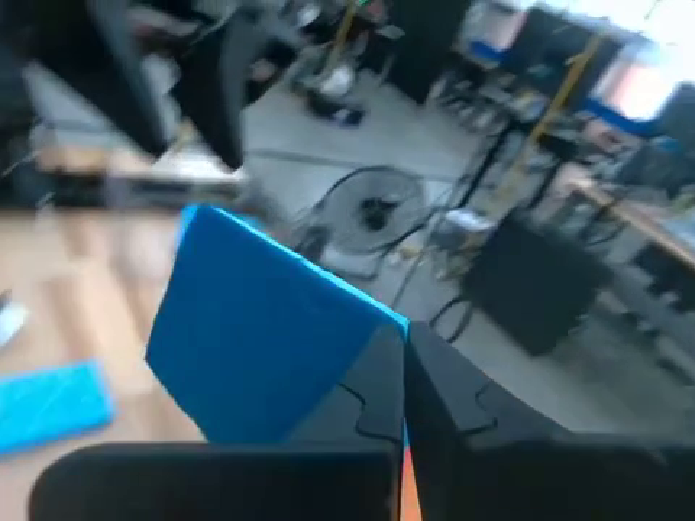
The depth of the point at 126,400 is 0.435m.
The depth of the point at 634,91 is 3.900m.
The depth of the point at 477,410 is 0.065m.
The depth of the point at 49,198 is 0.594m.
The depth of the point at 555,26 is 2.505m.
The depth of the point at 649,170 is 2.597m.
